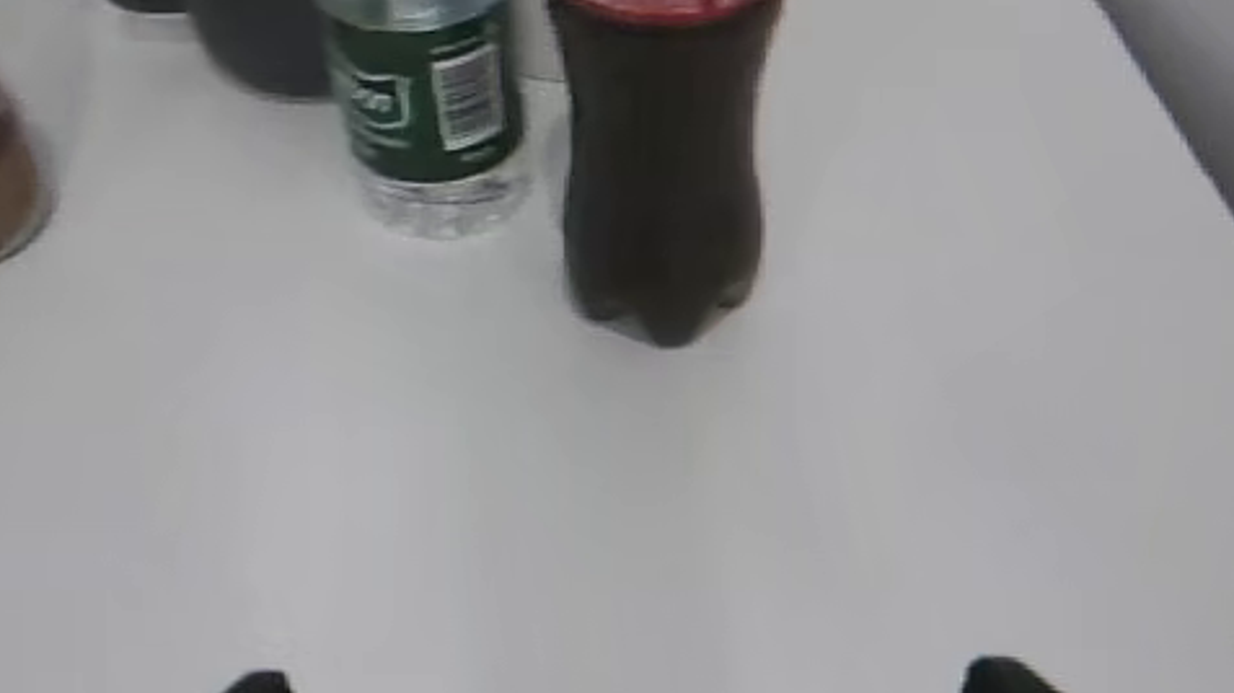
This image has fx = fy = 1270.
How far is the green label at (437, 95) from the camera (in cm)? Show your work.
Actual size ≈ 5.2 cm
Edges: (343, 104), (518, 88)
Apparent size = √((518 - 343)² + (104 - 88)²) = 176 px
Distance = focal length × actual size / apparent size = 1270 × 5.2 / 176 = 37.5 cm
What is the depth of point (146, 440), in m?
0.360
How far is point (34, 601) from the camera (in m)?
0.329
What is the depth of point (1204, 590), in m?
0.326
